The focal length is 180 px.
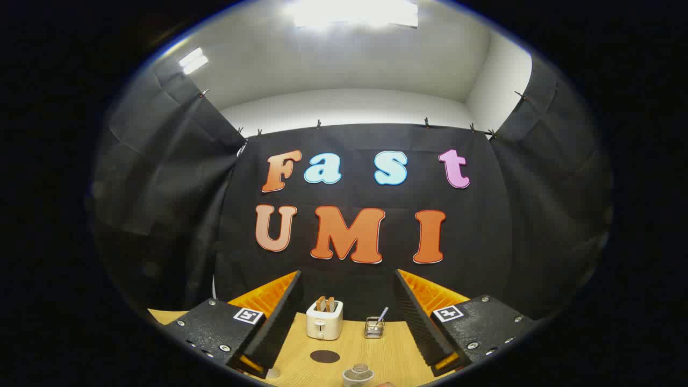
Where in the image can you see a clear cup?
(358,375)

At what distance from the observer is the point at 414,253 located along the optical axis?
2.326 feet

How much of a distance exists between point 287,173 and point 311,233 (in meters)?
0.450

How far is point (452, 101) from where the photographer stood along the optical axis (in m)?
1.657

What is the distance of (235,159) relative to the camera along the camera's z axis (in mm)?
1163

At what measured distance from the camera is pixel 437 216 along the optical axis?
0.755 meters

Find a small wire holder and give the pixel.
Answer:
(374, 327)

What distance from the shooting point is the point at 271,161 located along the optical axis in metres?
1.085

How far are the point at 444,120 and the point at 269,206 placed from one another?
1.918 meters

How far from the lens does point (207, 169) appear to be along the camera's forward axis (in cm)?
88.8

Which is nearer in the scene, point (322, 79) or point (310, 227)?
point (310, 227)

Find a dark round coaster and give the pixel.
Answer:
(324, 356)

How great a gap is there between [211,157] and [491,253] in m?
1.838

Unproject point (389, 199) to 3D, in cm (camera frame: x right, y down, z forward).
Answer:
(19.8, -0.4, 82.3)

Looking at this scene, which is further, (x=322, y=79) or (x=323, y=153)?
(x=322, y=79)

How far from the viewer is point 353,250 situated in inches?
29.72

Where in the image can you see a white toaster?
[324,319]

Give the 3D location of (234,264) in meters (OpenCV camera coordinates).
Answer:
(-0.685, 0.439, 0.828)

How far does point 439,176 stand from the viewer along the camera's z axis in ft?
2.748

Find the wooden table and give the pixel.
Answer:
(392,349)

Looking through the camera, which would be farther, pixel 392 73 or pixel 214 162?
pixel 392 73

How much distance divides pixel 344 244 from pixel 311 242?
0.161 metres
